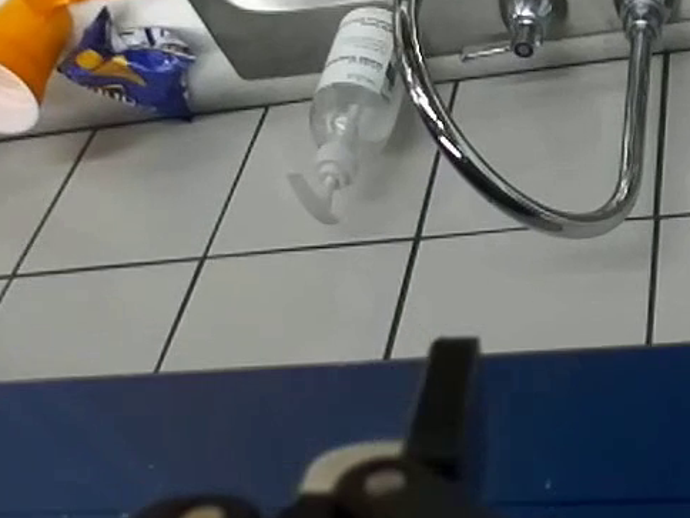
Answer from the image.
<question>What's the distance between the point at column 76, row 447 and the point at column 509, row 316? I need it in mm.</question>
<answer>Straight line: 462 mm.</answer>
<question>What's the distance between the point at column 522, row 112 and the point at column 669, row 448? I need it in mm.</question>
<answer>Straight line: 691 mm.</answer>
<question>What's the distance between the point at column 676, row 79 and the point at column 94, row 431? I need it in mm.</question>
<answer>Straight line: 670 mm.</answer>
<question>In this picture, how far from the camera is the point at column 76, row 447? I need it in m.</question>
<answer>0.366 m, roughly.</answer>
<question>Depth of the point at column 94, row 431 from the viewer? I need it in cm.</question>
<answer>It's about 36.9 cm away.</answer>
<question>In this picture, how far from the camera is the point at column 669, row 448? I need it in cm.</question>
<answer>It's about 27.5 cm away.</answer>
